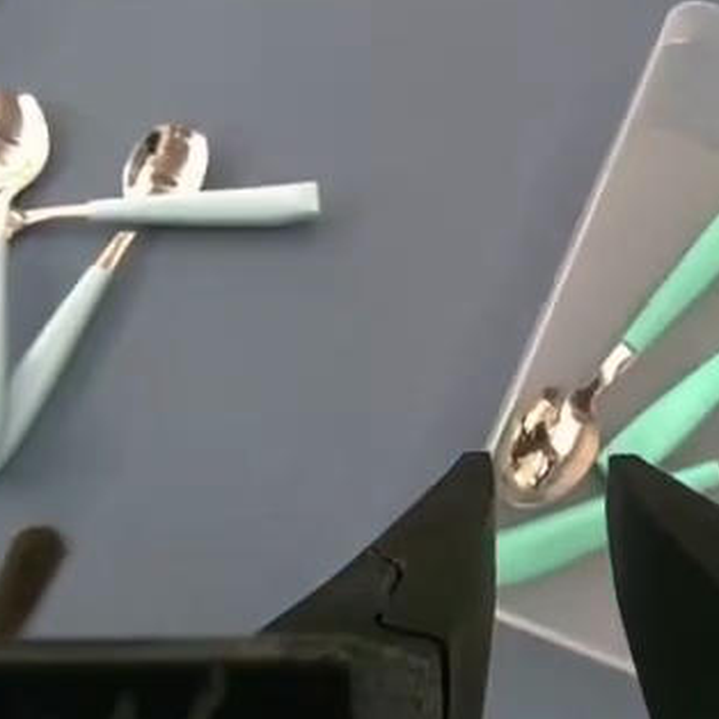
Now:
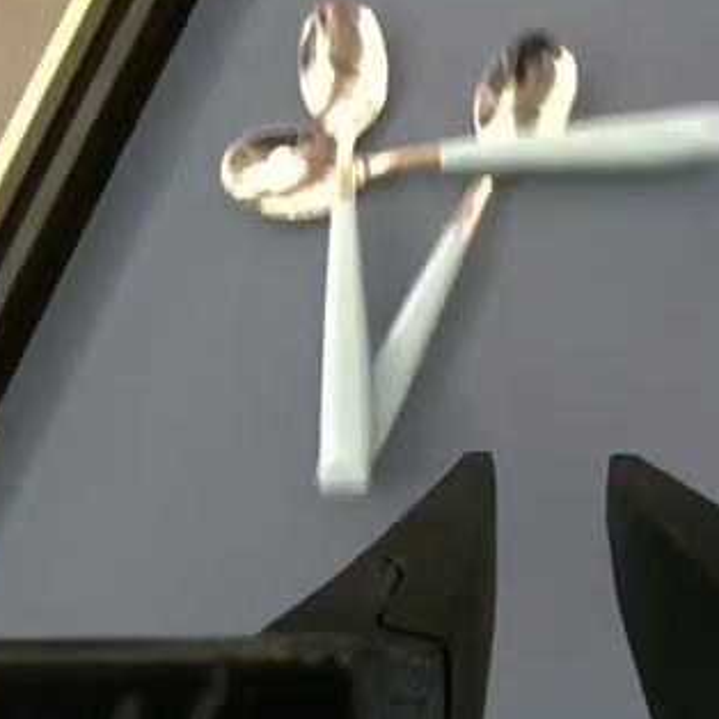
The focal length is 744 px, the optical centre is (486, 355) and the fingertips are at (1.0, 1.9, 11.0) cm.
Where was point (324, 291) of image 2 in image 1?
out of view
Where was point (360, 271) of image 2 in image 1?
[5, 298]
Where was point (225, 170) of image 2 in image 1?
out of view
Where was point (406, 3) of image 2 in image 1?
[70, 96]
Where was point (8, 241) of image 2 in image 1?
out of view
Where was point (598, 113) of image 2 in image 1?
[227, 186]
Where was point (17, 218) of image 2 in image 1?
out of view
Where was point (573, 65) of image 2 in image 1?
[205, 146]
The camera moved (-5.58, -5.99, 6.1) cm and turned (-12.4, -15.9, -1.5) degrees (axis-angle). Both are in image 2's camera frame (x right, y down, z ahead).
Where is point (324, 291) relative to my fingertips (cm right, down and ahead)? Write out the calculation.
Same point in image 1: out of view, so can't triangulate
Depth by eye ≈ 24.2 cm
Right of the camera = (x - centre x) × depth / focal length = (324 - 486) × 24.2 / 744 = -5.3 cm
Down from the camera = (y - centre y) × depth / focal length = (291 - 355) × 24.2 / 744 = -2.1 cm
Offset = (right, down, depth) - fingertips = (-5.3, -2.1, 24.2) - (1.0, 1.9, 11.0) = (-6.3, -4.0, 13.2) cm
Between the fingers? no
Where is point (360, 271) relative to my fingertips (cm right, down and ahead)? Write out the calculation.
Same point in image 1: (5, 298)
Lens distortion: small
Corrected for the turn = (5, 298) rotated by (12.4, 15.9, 1.5) degrees = (250, 138)
Shift in y = 138 - 271 = -133 px
Pixels from centre = 138 - 355 = -217 px
Depth = (focal length × move down - pixels from centre × move ahead) / shift = (744 × (-5.99) - (-217) × 6.1) / (-133) = (-4456.56 - (-1323.7)) / (-133) = -3132.86 / (-133) = 23.6 cm
Right of the camera = (x - centre x) × depth / focal length = (360 - 486) × 23.6 / 744 = -4.0 cm
Down from the camera = (y - centre y) × depth / focal length = (271 - 355) × 23.6 / 744 = -2.7 cm
Offset = (right, down, depth) - fingertips = (-4.0, -2.7, 23.6) - (1.0, 1.9, 11.0) = (-5.0, -4.6, 12.6) cm
Between the fingers? no
